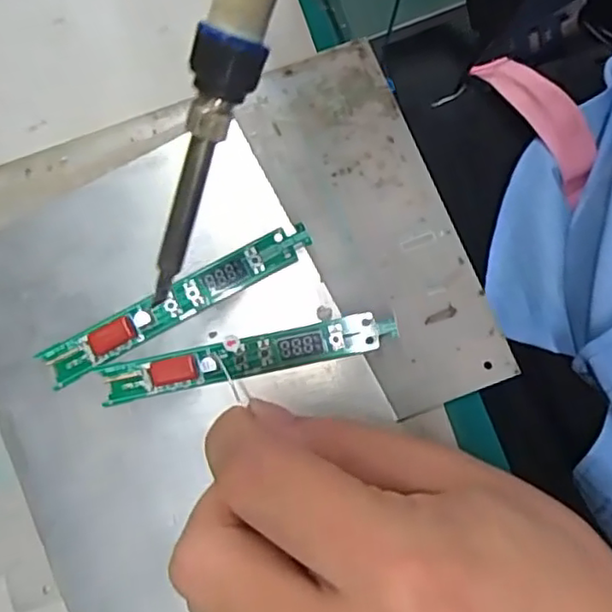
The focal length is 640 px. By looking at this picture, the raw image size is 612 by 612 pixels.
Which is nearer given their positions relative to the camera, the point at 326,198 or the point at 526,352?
the point at 326,198

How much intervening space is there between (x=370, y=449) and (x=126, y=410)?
9.9 cm

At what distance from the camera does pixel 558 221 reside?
1.322ft

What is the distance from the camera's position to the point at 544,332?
1.313 feet

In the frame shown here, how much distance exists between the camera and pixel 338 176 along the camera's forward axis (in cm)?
26.1

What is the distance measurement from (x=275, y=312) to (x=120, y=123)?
109 mm

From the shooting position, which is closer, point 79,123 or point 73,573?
point 73,573

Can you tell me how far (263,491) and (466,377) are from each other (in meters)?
0.116

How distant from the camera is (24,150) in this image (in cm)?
27.1

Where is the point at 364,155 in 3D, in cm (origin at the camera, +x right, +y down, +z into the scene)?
(2.4, -6.2, 26.2)

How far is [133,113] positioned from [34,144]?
44 millimetres

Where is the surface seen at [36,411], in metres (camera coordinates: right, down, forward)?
(-0.100, 0.039, 0.236)

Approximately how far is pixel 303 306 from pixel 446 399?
0.208 feet

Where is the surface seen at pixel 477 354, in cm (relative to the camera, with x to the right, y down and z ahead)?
(6.5, 1.8, 24.1)

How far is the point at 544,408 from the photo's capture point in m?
0.412

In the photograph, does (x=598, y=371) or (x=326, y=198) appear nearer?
(x=326, y=198)

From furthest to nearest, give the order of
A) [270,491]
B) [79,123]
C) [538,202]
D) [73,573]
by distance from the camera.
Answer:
1. [538,202]
2. [79,123]
3. [73,573]
4. [270,491]

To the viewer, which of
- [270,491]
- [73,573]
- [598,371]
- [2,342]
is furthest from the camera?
[598,371]

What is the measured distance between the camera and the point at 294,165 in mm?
262

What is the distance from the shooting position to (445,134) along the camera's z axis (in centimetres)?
49.0

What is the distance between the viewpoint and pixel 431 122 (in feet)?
1.629

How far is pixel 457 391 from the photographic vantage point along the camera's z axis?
23.8 centimetres

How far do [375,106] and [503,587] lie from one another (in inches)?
7.67
